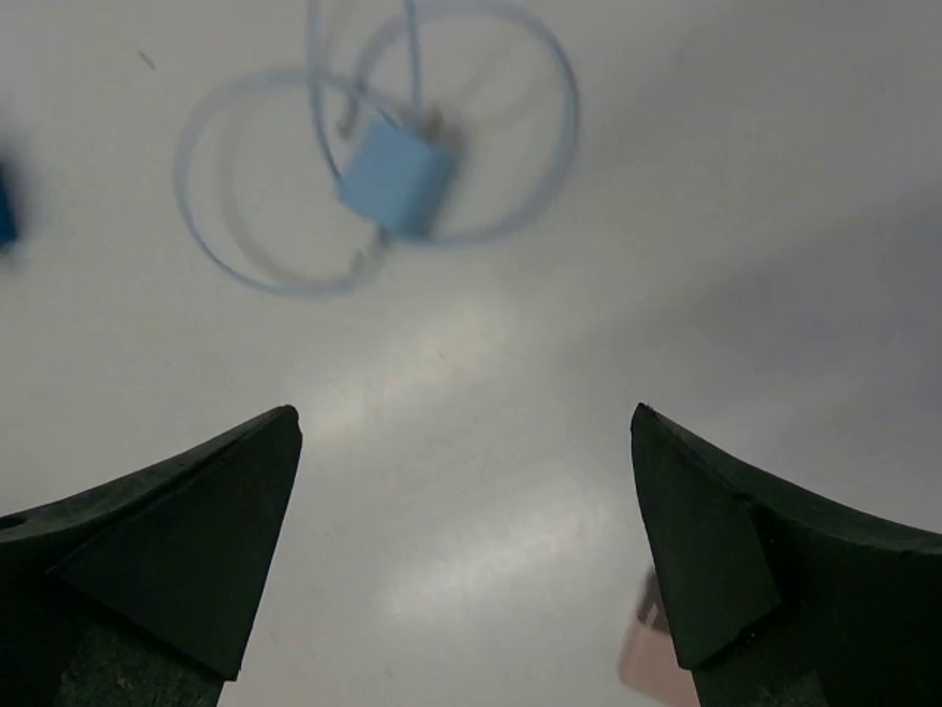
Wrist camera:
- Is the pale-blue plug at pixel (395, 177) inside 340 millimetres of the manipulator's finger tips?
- Yes.
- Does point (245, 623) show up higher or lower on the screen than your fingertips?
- Lower.
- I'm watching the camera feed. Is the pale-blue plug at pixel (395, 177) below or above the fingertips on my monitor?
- Above.
